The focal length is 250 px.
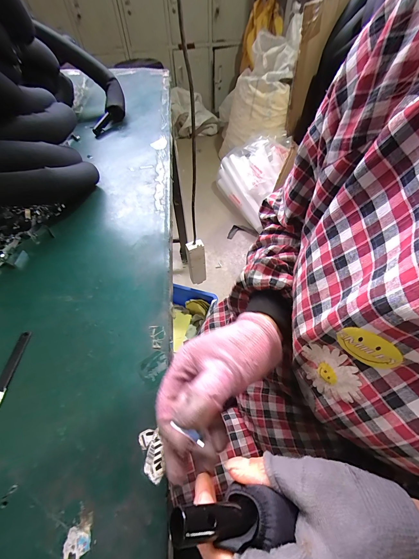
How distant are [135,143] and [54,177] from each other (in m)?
0.26

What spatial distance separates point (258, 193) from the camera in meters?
1.34

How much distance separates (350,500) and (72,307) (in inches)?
13.04

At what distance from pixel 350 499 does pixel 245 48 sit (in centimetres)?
266.3

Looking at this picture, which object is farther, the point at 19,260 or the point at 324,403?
the point at 19,260

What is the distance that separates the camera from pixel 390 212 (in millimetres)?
168

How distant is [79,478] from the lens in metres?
0.22

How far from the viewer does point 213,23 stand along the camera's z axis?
1966 mm

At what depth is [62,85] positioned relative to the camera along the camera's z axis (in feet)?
2.16

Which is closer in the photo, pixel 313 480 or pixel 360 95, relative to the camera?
pixel 313 480

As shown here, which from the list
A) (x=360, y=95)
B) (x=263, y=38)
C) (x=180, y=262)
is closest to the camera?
(x=360, y=95)

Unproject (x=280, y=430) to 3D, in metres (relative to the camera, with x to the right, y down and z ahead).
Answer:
(0.083, 0.177, 0.294)

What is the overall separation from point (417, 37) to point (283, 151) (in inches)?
51.42

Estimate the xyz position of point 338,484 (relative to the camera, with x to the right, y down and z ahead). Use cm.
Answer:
(7.7, 12.3, 15.0)

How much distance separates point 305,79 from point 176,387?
915mm

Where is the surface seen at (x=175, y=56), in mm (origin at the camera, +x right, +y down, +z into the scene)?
(-263, -1743, 1954)

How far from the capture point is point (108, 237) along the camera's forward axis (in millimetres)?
398

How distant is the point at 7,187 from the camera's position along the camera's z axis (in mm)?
368

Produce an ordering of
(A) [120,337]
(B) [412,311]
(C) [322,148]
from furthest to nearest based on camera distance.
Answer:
(A) [120,337] → (C) [322,148] → (B) [412,311]

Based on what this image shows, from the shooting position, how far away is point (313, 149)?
0.825 feet

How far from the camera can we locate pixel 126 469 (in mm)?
227

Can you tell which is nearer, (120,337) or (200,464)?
(200,464)

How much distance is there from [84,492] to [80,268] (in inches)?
10.23
